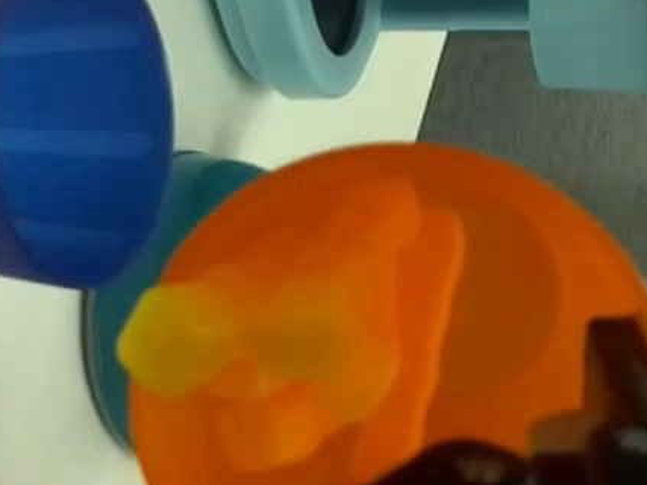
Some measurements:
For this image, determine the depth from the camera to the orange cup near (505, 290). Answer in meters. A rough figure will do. Approximately 0.18 m.
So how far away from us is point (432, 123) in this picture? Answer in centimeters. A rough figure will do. Somewhere near 118 cm.
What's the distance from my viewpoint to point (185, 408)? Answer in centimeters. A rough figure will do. That's 18 cm.
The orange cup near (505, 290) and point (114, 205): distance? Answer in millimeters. Roughly 144 mm.
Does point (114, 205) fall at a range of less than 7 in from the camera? No
